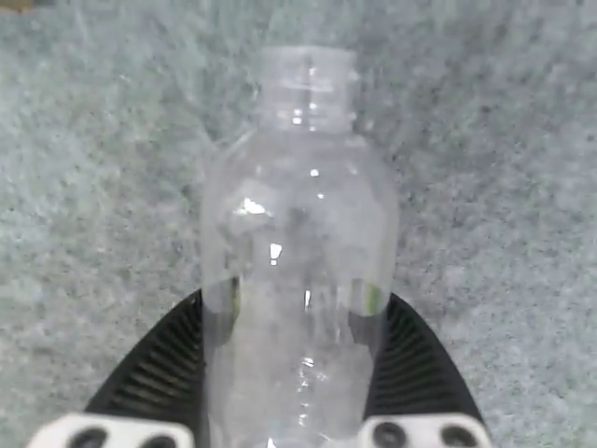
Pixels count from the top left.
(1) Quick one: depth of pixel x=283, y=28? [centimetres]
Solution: 12.9 centimetres
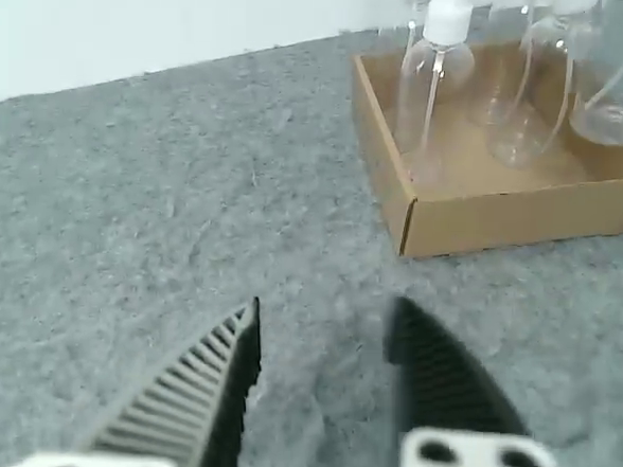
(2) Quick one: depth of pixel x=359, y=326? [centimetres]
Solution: 26.4 centimetres
